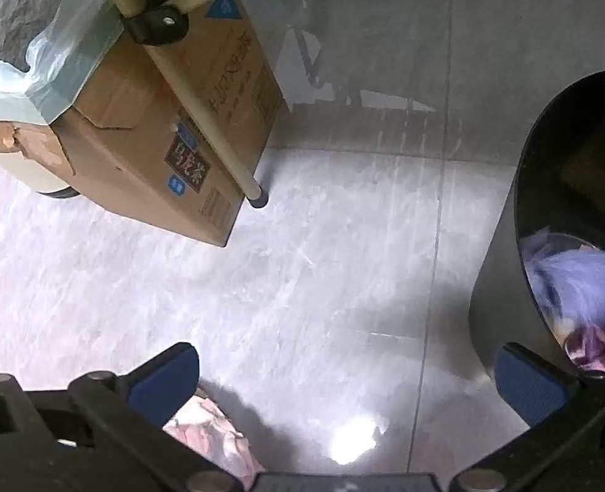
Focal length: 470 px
The depth at the spot at (65,78) is 0.261 m.
Checking the spot at (489,4) against the spot at (166,34), the farther from the camera turns out to be the spot at (489,4).
The camera sees the spot at (470,401) at a depth of 0.441 m.
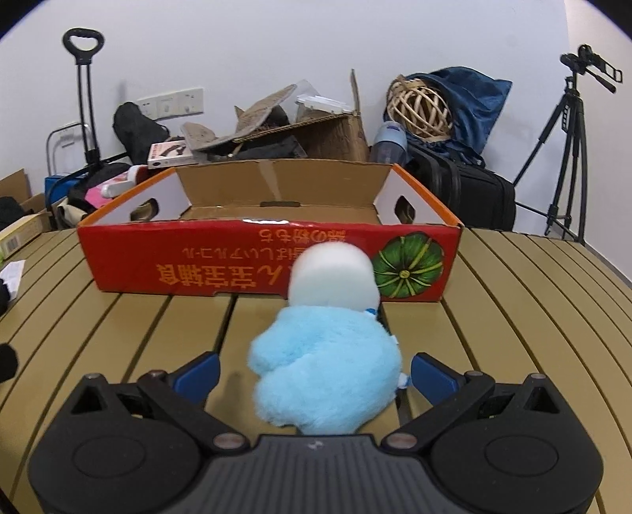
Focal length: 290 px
The depth at the spot at (451,336) is 0.205 m.
Checking the spot at (463,160) against the spot at (399,332), the farther from the camera turns out to be the spot at (463,160).
The camera sees the spot at (403,303) at a depth of 0.238 m.
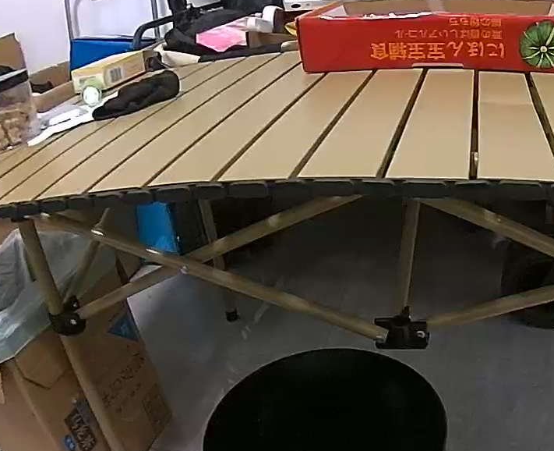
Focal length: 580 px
The depth at the spot at (263,231) is 0.522 m.
Checking the spot at (132,360) against the spot at (409,337), the farther from the camera turns out to be the spot at (132,360).
The camera sees the spot at (284,101) at a depth of 0.601 m.
